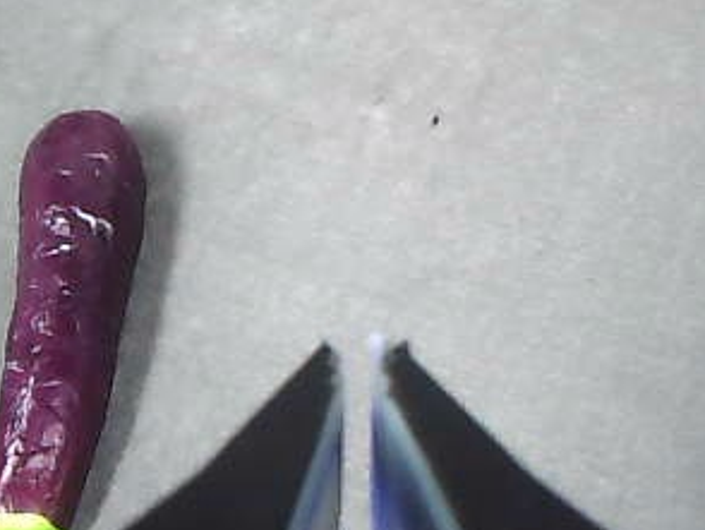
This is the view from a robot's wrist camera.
[request] Does the spot at (435, 420) appear deeper in the image than the spot at (701, 372)? Return a boolean.
[reply] False
[request] Checking: how far is the spot at (384, 209) from my camera right now, in cm? Roughly is fine.
[reply] 40
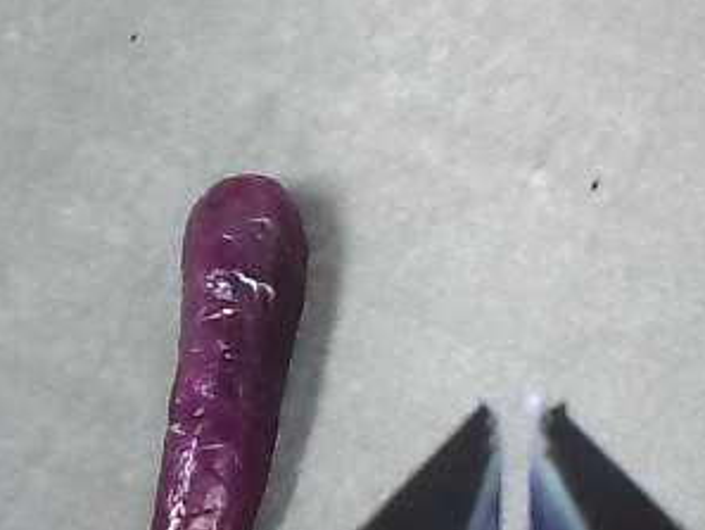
[request] Does the spot at (183, 210) appear deeper in the image than the spot at (494, 469)? Return a boolean.
[reply] True
[request] Checking: how far is the spot at (361, 455) from my camera right now, in cm? Roughly is fine.
[reply] 38
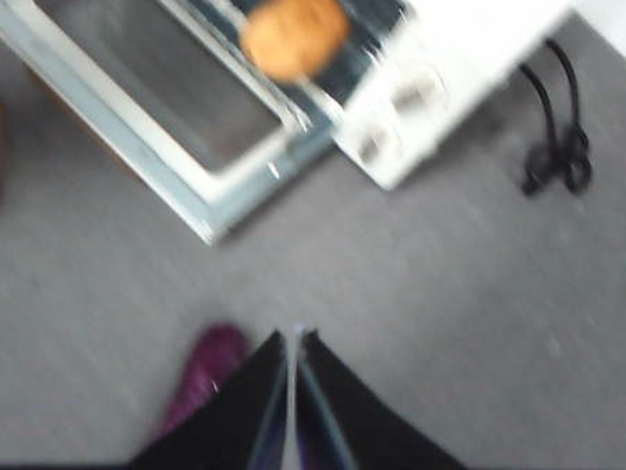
[request] Does the spot at (536, 406) appear deeper in the image than the spot at (275, 39)? Return a boolean.
[reply] True
[request] Checking: how far is the spot at (516, 327) from my camera right now, in cm? Roughly is fine.
[reply] 57
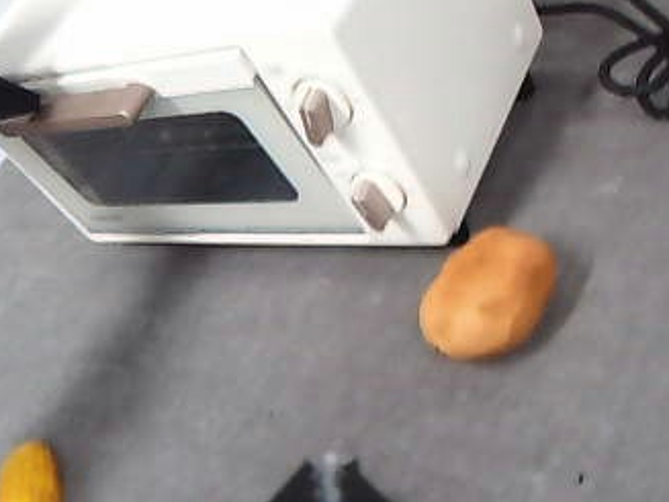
[request] Checking: how far is the spot at (5, 470) from my camera right now, in cm? Roughly is fine.
[reply] 64
